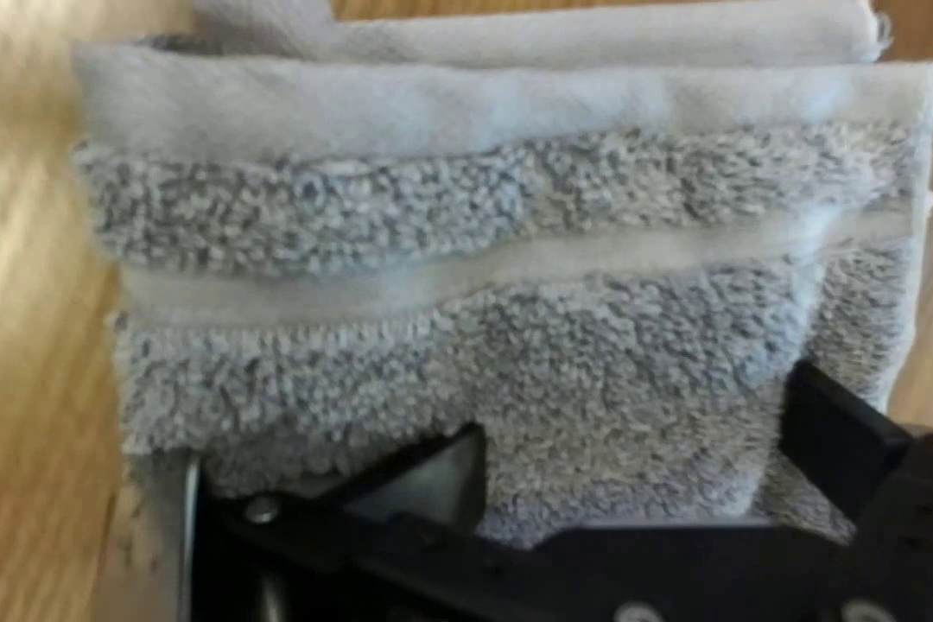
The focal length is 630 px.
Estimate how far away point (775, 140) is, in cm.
12.2
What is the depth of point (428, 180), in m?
0.110
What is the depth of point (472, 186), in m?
0.112
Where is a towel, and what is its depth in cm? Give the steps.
Pixel: (544, 253)
Edge pixels: (125, 285), (913, 309)
Size in the image = sqrt((913 - 125)^2 + (309 - 285)^2) = 788 px
Physical size: about 15.8 cm
Distance from the camera = focal length * physical size / size in the image = 630 * 15.8 / 788 = 12.6 cm
